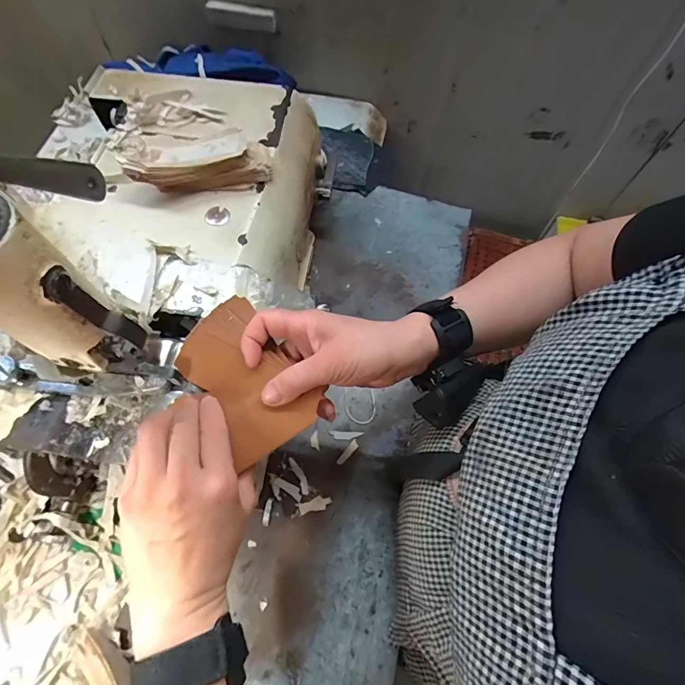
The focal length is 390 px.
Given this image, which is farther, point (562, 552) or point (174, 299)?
point (174, 299)

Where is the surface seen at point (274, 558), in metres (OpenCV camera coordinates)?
(-0.067, 0.211, 0.383)

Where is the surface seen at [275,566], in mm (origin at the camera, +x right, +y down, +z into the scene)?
(-65, 217, 381)

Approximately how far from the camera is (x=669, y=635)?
144mm

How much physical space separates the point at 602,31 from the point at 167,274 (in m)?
0.69

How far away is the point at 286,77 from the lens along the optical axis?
582 mm

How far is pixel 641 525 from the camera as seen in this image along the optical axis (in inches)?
6.43

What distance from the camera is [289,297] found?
38.9cm

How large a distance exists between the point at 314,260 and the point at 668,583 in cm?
46.0

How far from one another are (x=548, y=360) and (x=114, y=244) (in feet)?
1.24

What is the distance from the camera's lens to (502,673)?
0.569 feet

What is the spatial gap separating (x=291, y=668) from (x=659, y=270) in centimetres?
41.7

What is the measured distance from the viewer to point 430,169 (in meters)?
0.73

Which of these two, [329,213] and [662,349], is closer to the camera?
[662,349]

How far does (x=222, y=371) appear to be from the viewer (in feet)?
1.01

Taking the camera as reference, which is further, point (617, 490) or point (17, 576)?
point (17, 576)

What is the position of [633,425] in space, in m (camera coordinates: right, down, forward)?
(0.134, 0.038, 0.181)

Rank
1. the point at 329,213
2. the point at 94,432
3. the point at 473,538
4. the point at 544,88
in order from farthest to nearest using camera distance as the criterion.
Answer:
the point at 544,88
the point at 329,213
the point at 94,432
the point at 473,538

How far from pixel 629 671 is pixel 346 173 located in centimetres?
58.4

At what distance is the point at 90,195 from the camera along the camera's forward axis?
0.24m

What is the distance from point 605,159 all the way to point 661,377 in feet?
2.16

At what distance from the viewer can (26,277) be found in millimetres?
184

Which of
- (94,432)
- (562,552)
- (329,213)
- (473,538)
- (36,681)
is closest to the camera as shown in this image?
(562,552)
